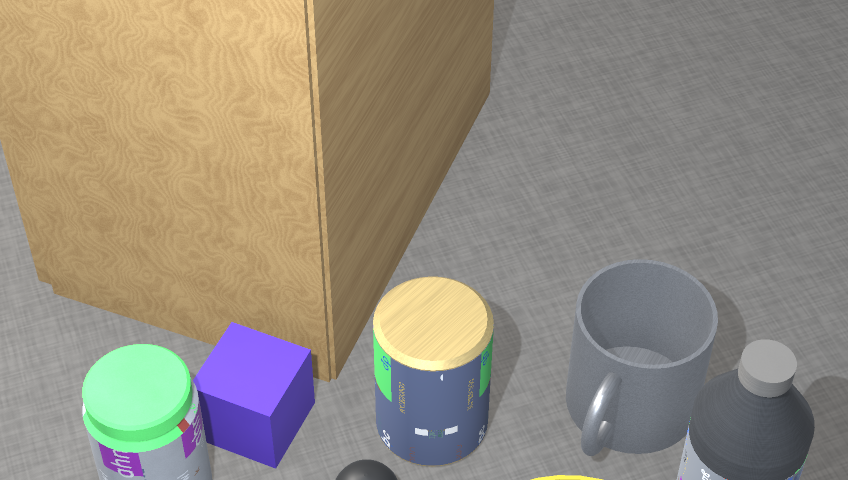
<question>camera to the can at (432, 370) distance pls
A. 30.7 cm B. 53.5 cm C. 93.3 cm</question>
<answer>C</answer>
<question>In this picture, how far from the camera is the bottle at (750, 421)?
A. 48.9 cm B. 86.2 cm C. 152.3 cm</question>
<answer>B</answer>
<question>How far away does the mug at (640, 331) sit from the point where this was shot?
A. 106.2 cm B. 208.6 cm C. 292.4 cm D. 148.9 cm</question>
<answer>A</answer>
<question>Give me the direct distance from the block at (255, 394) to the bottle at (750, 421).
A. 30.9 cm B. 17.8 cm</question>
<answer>A</answer>
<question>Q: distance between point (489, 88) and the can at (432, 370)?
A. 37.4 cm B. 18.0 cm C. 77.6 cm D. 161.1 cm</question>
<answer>A</answer>
